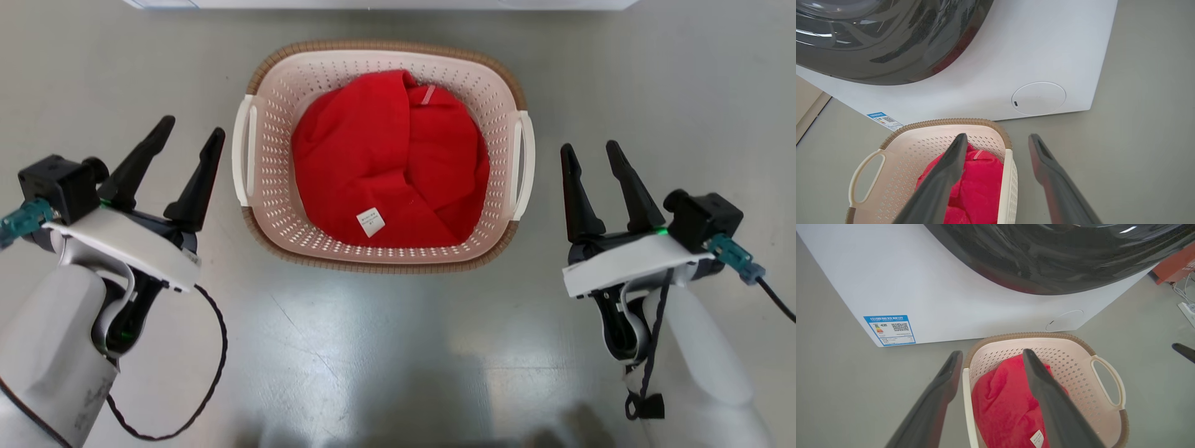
How far is the basket at pixel column 899, row 152 located from the spot at pixel column 1015, row 73? Answer in inches.
11.5
Guess how far the basket at pixel column 899, row 152 is from the lens. Answer in inches.
12.7
Not the pixel distance, the real one: how far is the spot at pixel column 1008, row 97 from the spot at pixel column 1026, row 92? Answer in inches.
1.5
